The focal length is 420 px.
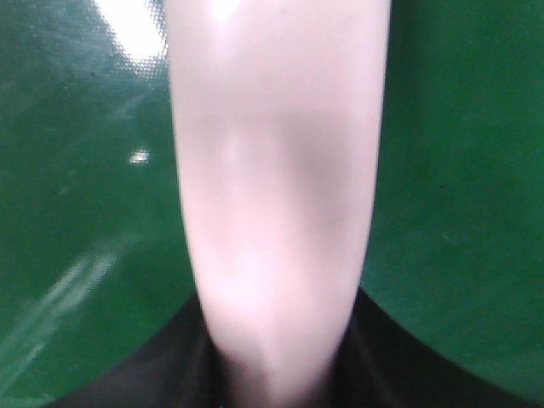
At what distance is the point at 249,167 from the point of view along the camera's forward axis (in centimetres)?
7.8

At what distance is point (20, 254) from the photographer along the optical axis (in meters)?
0.16

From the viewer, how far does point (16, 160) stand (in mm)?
145

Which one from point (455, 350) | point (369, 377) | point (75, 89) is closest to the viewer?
point (369, 377)

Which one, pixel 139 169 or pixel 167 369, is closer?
pixel 167 369

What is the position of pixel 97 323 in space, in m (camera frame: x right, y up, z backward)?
(-0.069, -0.047, -0.170)

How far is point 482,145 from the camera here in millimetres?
144

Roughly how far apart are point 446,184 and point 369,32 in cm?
8.8

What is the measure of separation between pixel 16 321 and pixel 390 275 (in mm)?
147

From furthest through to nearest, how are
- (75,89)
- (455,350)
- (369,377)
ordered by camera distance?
(455,350) → (75,89) → (369,377)

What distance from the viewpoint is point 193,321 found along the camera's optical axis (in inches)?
3.44

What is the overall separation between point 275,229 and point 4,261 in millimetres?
128

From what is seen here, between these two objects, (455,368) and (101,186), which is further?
(101,186)

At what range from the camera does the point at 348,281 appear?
0.295ft

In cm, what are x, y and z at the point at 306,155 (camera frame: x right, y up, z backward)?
(0.6, 0.9, -7.8)

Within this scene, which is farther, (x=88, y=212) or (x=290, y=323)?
(x=88, y=212)

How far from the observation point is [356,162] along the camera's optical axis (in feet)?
0.27

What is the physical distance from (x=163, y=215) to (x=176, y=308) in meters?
0.04

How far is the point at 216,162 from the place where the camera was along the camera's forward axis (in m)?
0.08

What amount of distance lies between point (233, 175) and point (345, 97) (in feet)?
0.08

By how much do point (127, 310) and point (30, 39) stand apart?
102 mm

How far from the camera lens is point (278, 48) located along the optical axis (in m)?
0.07

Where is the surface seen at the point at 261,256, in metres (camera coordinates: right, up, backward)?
(-0.002, -0.010, -0.082)
